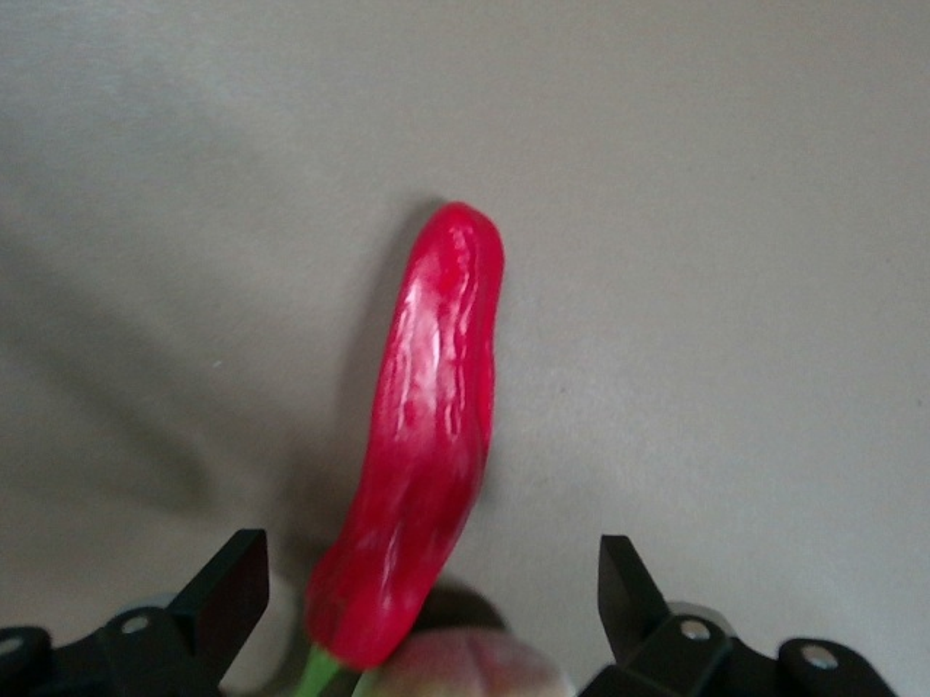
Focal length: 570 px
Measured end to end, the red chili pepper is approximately 126 mm.
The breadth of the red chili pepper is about 33 mm.
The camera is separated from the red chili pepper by 148 mm.
